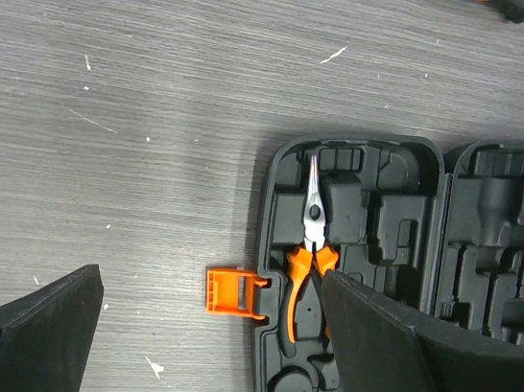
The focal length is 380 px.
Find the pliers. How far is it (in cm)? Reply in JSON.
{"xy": [316, 253], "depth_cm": 29.4}
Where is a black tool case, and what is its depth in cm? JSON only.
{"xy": [426, 225], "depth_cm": 29.8}
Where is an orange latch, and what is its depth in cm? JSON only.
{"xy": [222, 280], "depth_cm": 30.5}
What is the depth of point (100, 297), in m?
0.15
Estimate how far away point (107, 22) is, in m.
0.26
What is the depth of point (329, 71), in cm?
29.4
